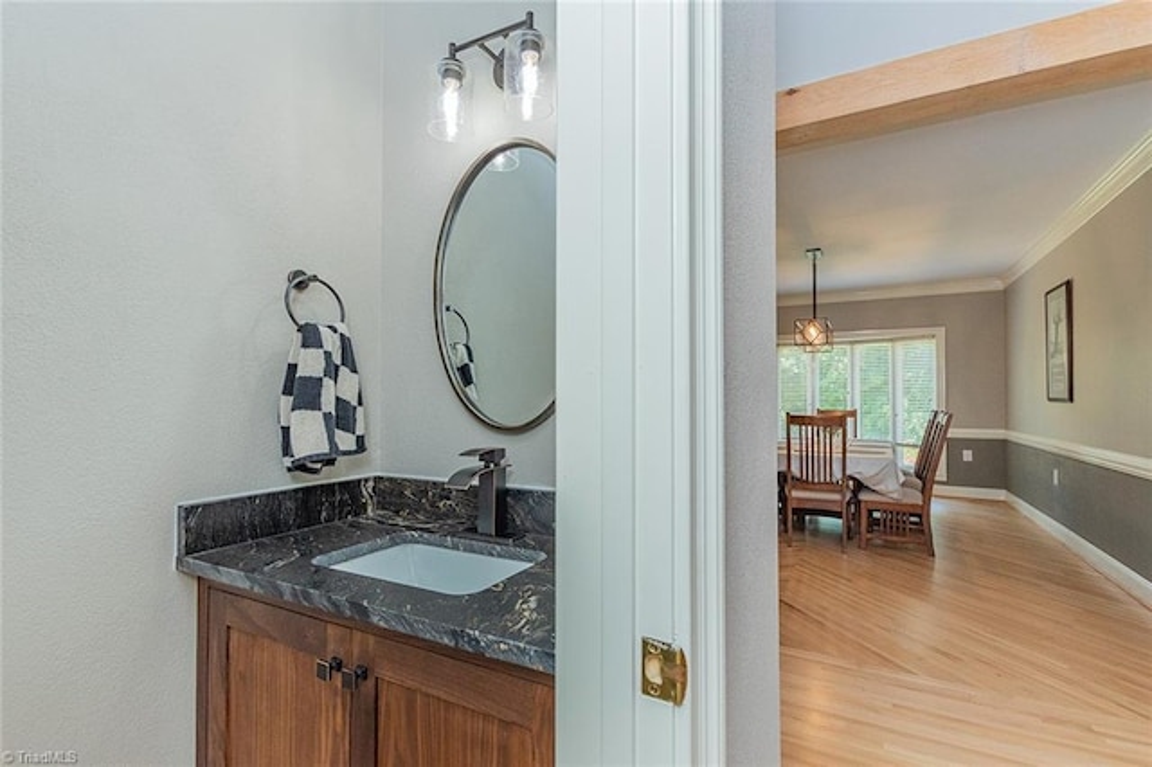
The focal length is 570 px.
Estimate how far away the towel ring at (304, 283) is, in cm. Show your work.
Endpoints: (283, 301), (343, 301)
Real span ≈ 15.9 cm
Span in pixels = 343 - 283 = 60 px
Depth = focal length * real span / span in pixels = 570 * 15.9 / 60 = 151.1 cm
